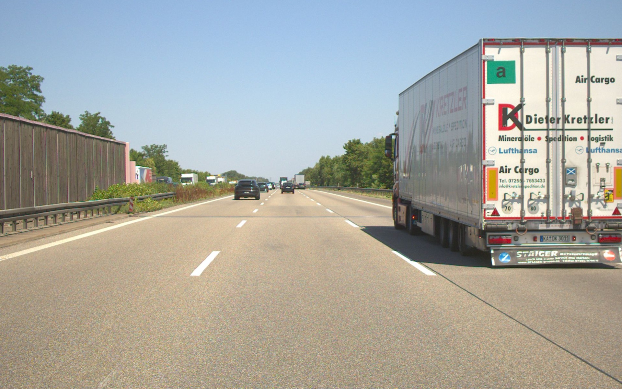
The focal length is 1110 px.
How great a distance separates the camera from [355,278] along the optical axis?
1721cm

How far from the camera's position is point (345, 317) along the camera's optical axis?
492 inches

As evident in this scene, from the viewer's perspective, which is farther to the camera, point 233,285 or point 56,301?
point 233,285

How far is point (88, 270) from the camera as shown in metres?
18.5

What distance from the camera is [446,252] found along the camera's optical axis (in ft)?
75.6

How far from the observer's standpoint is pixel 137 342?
1046 cm

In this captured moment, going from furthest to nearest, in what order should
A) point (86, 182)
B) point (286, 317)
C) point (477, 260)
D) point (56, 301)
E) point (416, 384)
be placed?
point (86, 182) → point (477, 260) → point (56, 301) → point (286, 317) → point (416, 384)

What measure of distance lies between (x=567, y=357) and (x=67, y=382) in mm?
4324

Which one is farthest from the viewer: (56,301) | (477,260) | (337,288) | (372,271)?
(477,260)

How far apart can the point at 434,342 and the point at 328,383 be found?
8.18 feet

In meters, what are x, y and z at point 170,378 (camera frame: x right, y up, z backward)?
(-1.08, -1.45, -8.66)

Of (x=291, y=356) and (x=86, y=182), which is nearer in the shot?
(x=291, y=356)

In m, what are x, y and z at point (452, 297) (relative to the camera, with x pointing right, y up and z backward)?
(1.88, -1.39, -14.50)

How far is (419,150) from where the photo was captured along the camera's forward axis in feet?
97.8

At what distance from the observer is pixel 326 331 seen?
11.3 meters

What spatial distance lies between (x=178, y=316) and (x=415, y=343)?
319cm

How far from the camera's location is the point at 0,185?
3150 cm

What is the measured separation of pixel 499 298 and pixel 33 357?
6913mm

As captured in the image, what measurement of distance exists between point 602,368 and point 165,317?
514 centimetres

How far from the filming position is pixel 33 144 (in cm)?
3570

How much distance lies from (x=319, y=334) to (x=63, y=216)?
2484 centimetres

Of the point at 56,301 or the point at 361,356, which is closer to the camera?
the point at 361,356

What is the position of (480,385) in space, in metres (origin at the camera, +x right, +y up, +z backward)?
(1.29, -1.46, -8.38)
